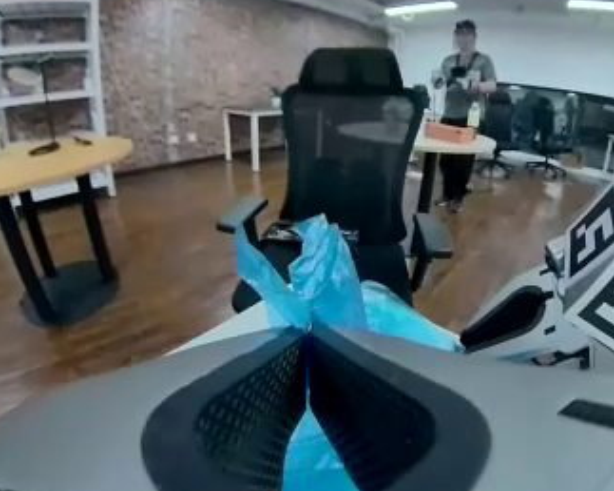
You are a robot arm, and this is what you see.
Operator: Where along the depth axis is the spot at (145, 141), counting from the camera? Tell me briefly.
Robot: 2.98 m or so.
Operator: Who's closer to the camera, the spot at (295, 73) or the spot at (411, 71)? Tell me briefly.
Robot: The spot at (295, 73) is the nearer one.
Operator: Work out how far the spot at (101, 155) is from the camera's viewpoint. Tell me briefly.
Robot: Roughly 1.01 m from the viewpoint.
